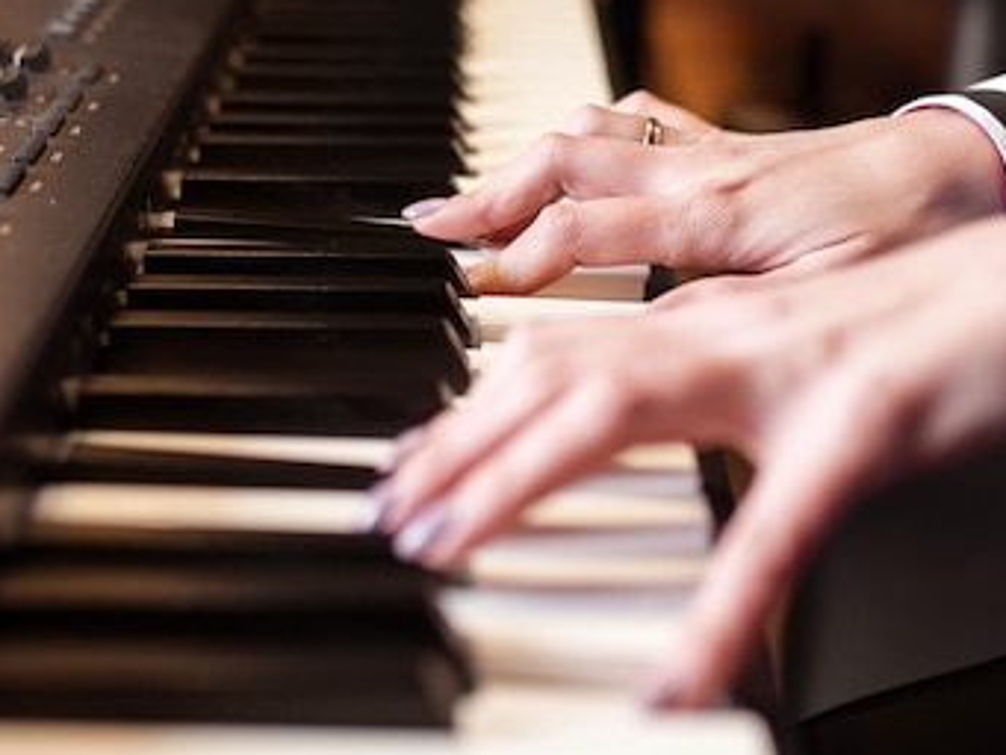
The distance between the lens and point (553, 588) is 0.539 m.
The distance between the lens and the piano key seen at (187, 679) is 0.513 m.
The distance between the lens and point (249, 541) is 0.542 m.
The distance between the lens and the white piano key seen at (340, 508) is 0.556 m.
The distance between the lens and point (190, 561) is 0.537 m.
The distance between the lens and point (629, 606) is 0.538 m.
